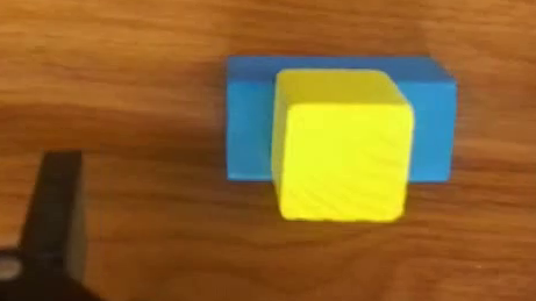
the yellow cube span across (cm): 3
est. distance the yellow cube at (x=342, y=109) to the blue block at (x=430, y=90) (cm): 4
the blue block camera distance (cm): 24
